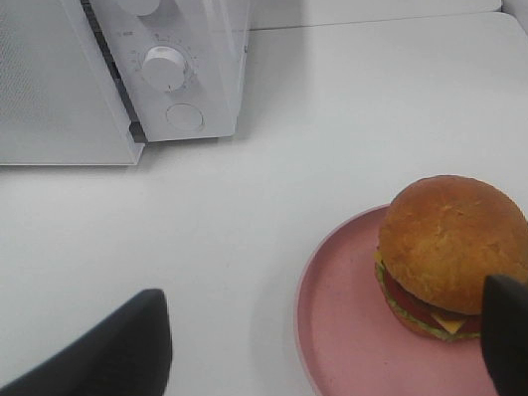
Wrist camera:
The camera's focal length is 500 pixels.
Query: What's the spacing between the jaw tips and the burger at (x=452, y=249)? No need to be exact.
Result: roughly 21 cm
